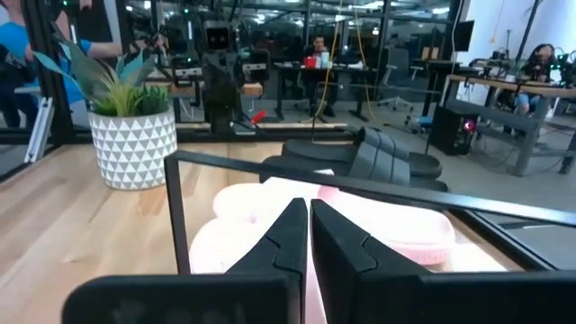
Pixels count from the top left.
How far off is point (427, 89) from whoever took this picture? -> about 4655 millimetres
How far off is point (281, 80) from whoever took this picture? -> about 4878 millimetres
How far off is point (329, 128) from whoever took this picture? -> about 863 millimetres
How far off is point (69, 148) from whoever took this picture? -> about 649 millimetres
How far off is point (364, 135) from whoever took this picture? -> about 471 millimetres
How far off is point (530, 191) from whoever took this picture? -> about 2610 millimetres
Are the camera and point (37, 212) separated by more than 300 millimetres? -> yes
